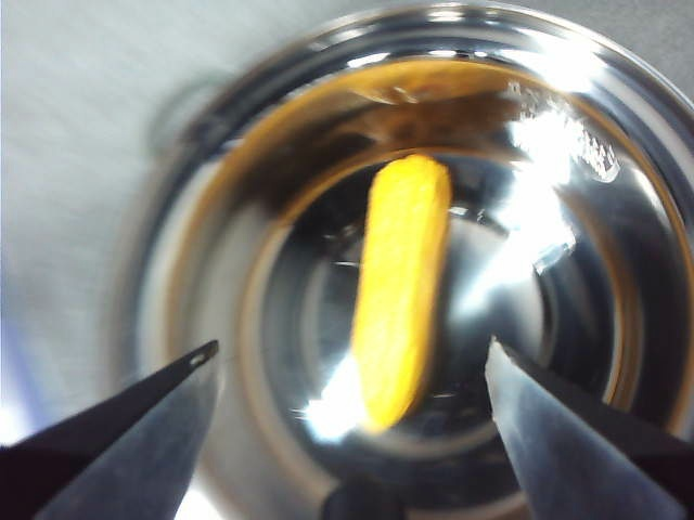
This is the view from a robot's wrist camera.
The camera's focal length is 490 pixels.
shift to point the gripper at the steamer at (640, 142) = Right by 10.8cm; up by 4.6cm.
end effector tip to the corn at (403, 282) distance = 9.4cm.
depth of the steamer at (640, 142) = 18.6cm.
